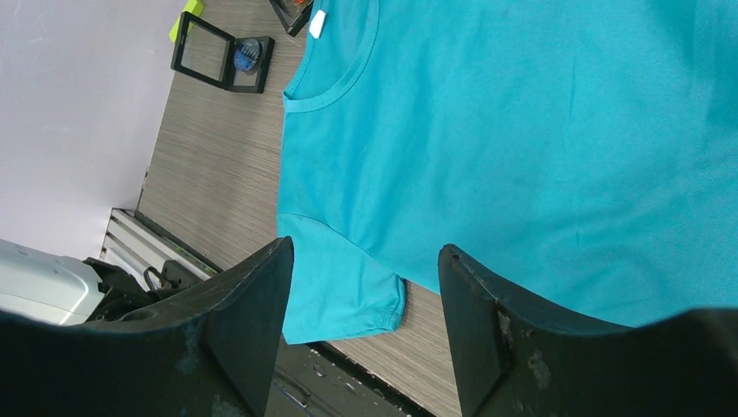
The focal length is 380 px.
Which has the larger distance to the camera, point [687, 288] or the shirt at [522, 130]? the shirt at [522, 130]
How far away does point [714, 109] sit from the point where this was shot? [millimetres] 226 millimetres
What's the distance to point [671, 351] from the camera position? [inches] 1.5 inches
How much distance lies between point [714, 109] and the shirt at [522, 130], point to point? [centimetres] 11.1 centimetres
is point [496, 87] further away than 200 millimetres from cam yes
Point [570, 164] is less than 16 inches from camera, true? yes
